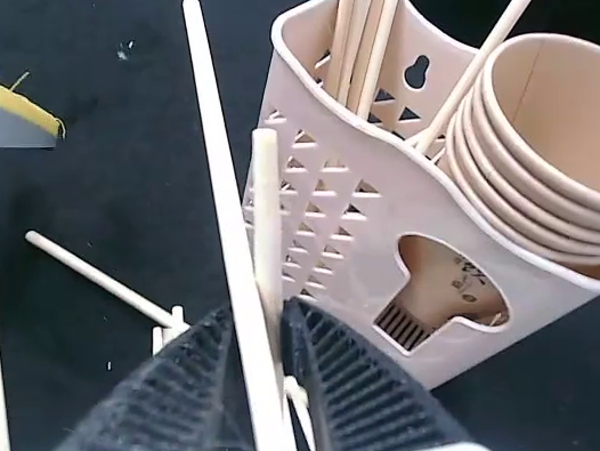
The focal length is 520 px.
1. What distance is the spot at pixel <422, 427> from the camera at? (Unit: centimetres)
Around 8.8 cm.
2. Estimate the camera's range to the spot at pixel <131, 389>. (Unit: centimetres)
Around 9.5 cm.
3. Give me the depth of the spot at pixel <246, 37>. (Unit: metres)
Around 0.395 m.
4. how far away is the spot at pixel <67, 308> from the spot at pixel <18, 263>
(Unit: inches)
Around 1.4 in.
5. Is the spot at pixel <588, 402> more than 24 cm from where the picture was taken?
Yes.
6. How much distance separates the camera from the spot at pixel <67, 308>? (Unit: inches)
Around 10.5 in.
